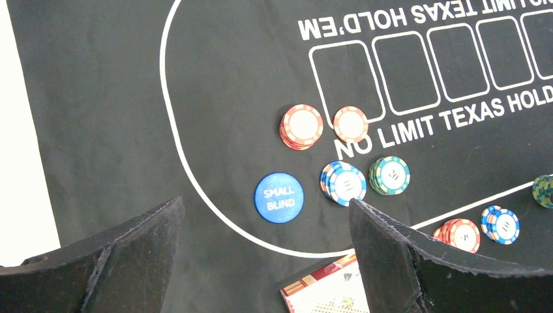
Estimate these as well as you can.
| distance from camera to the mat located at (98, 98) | 9.8 inches |
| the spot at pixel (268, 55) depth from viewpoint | 11.4 inches |
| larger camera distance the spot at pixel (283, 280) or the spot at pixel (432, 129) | The spot at pixel (432, 129) |
